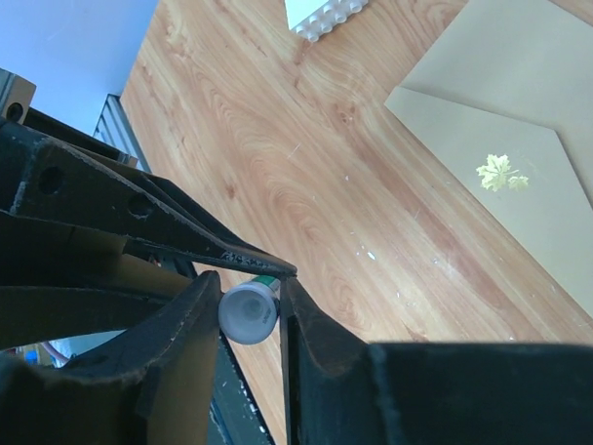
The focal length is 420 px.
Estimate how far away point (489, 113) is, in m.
0.28
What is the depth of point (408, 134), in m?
0.32
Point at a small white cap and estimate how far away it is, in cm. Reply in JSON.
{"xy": [248, 314], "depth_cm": 13.8}
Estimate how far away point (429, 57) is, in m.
0.31
